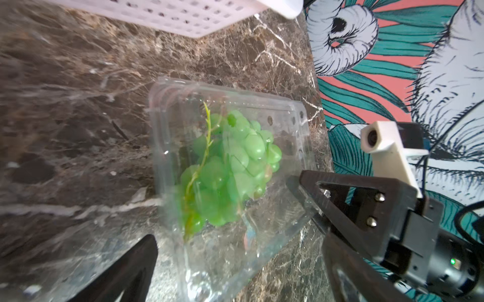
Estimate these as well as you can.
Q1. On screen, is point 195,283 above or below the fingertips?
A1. below

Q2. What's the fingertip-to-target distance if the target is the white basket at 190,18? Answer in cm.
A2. 16.2

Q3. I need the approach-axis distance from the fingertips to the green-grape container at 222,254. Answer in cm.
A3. 4.9

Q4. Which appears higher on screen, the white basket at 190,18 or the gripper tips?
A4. the white basket at 190,18

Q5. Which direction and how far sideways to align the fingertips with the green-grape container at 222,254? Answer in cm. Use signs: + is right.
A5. -1.6

